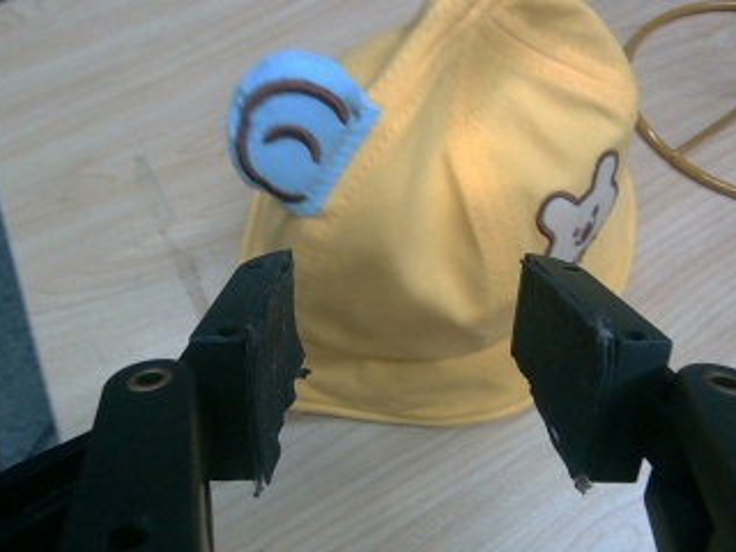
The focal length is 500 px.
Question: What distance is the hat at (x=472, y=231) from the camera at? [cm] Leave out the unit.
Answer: 16.1

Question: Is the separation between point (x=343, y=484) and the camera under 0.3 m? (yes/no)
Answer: Yes

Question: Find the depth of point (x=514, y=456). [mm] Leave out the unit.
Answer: 214

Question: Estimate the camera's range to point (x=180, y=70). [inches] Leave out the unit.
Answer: 12.7

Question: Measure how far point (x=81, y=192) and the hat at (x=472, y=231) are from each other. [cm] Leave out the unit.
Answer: 23.4

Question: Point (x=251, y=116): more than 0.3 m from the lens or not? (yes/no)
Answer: No

